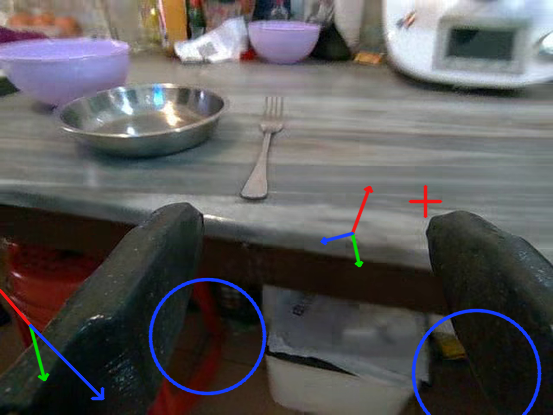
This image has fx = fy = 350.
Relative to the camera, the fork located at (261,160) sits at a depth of 31 cm.
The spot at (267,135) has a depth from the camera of 35 cm.
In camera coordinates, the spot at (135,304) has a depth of 6 cm.
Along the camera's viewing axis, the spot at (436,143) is 36 cm out.
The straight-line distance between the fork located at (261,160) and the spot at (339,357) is 50 cm.
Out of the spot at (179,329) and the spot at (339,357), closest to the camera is the spot at (179,329).
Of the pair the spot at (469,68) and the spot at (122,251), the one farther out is the spot at (469,68).
